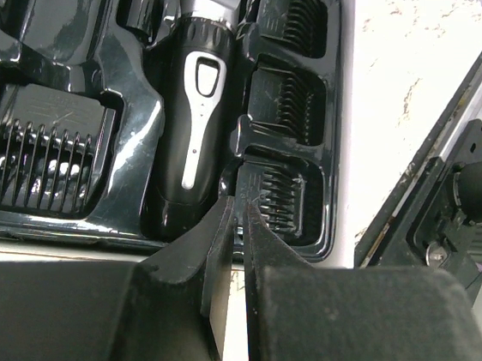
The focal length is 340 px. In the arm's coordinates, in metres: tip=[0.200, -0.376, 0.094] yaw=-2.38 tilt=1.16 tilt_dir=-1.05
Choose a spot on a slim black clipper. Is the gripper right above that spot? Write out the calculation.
Slim black clipper: at (198, 104)
Where the gripper would land: (212, 215)
Error right in the image ~ -0.009 m
Error up in the image ~ 0.060 m
Image right, in the arm's axes = (cos(yaw), sin(yaw)) = (cos(-2.38), sin(-2.38)) = (-0.724, -0.690)
Image up, in the arm's axes = (-sin(yaw), cos(yaw)) = (0.690, -0.724)
Move = error right * image right + error up * image up = -0.009 * (-0.724, -0.690) + 0.060 * (0.690, -0.724) = (0.048, -0.037) m
Goal = tip + move = (0.200, -0.376) + (0.048, -0.037) = (0.248, -0.413) m
Length of the move = sqrt(0.048**2 + (-0.037)**2) = 0.061 m
Lined up (within 0.02 m)? 0.061 >= 0.02, so no
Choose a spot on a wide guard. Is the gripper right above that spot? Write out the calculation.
Wide guard: at (46, 157)
Where the gripper would land: (212, 215)
Error right in the image ~ -0.077 m
Error up in the image ~ 0.022 m
Image right, in the arm's axes = (cos(yaw), sin(yaw)) = (cos(-2.38), sin(-2.38)) = (-0.724, -0.690)
Image up, in the arm's axes = (-sin(yaw), cos(yaw)) = (0.690, -0.724)
Move = error right * image right + error up * image up = -0.077 * (-0.724, -0.690) + 0.022 * (0.690, -0.724) = (0.071, 0.037) m
Goal = tip + move = (0.200, -0.376) + (0.071, 0.037) = (0.271, -0.339) m
Length of the move = sqrt(0.071**2 + 0.037**2) = 0.080 m
Lined up (within 0.02 m)? 0.080 >= 0.02, so no
